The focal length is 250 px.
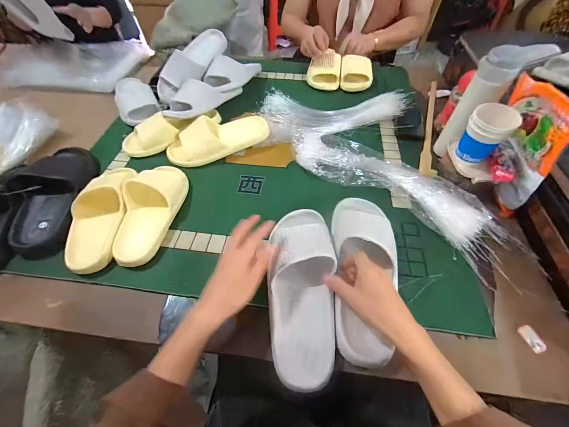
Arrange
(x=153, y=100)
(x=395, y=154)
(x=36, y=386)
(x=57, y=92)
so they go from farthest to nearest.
1. (x=57, y=92)
2. (x=153, y=100)
3. (x=395, y=154)
4. (x=36, y=386)

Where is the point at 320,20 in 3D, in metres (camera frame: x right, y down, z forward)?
(0.137, -0.732, 0.950)

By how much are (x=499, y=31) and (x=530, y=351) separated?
1840 millimetres

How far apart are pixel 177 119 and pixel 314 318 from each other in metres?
0.573

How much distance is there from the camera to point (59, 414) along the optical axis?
16.58 inches

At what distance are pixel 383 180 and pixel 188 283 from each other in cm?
44.3

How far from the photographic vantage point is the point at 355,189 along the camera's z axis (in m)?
0.577

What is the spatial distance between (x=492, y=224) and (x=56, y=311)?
30.58 inches

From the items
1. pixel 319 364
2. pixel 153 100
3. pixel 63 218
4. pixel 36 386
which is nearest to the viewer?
pixel 319 364

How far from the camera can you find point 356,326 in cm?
37.3

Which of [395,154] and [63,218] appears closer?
[63,218]

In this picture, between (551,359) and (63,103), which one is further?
(63,103)

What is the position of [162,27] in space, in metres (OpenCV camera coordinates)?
(-0.502, -0.764, 1.032)

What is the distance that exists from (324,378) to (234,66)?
80.7 centimetres

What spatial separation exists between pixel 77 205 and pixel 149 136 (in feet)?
0.730

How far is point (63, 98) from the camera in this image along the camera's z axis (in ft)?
2.832

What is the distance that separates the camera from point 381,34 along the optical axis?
85.0 cm

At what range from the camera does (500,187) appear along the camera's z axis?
524 mm

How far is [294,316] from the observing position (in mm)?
377

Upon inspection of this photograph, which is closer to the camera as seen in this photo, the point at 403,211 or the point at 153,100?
the point at 403,211

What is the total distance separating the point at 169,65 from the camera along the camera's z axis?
0.726 metres

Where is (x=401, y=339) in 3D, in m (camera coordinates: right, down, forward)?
(0.142, 0.152, 0.302)

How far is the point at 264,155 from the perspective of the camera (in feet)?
2.109
